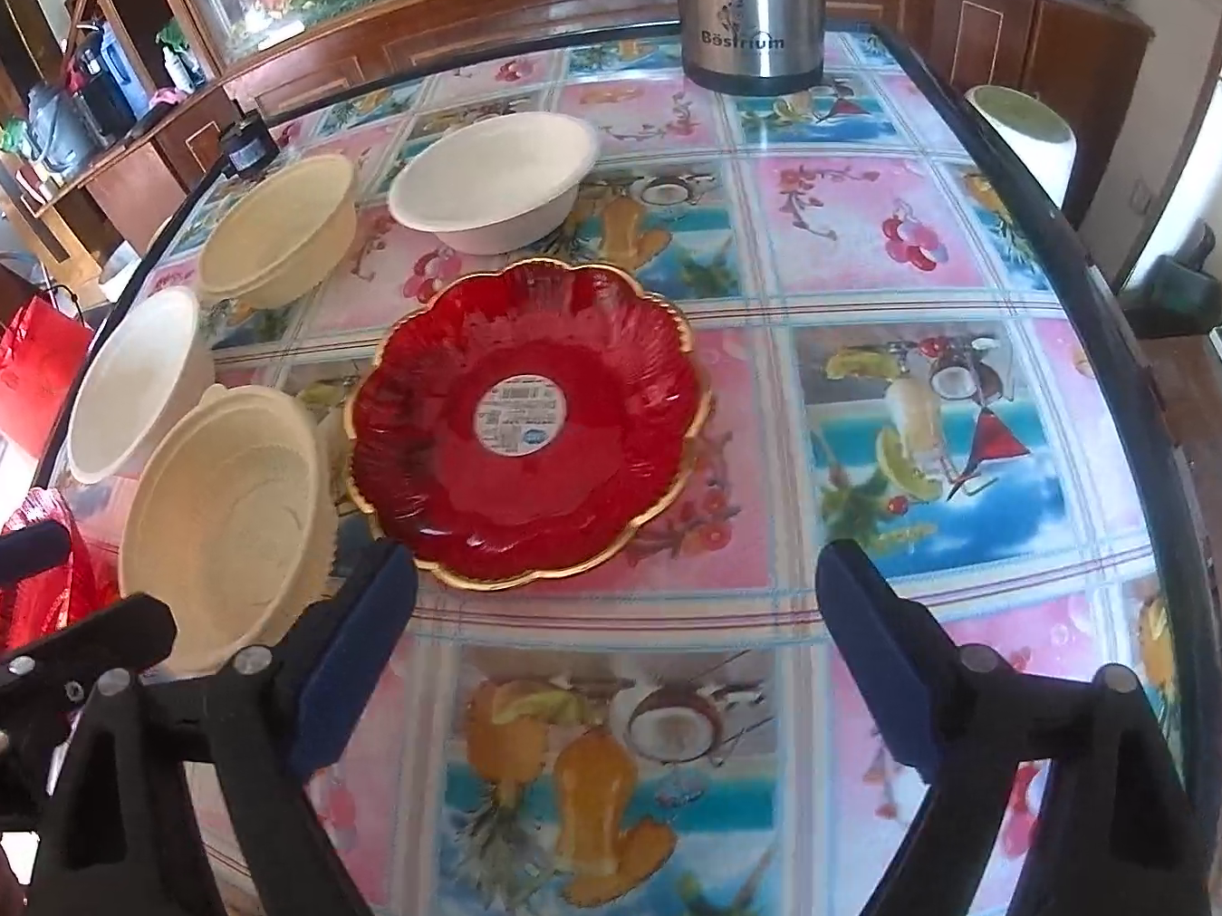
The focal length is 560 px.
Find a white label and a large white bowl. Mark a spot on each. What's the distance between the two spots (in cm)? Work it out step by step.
White label: pixel (523, 411), depth ≈ 25.6 cm
Large white bowl: pixel (150, 371), depth ≈ 32.0 cm
Gap across the image ≈ 31.7 cm
Depth gap = 32.0 - 25.6 = 6.4 cm
Total distance = sqrt(gap across the image^2 + depth gap^2) = sqrt(31.7^2 + 6.4^2) = 32.3 cm
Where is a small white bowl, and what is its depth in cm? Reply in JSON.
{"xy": [497, 183], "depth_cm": 35.7}
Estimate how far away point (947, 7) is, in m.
0.87
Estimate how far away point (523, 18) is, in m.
1.01
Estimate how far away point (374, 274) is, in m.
0.34
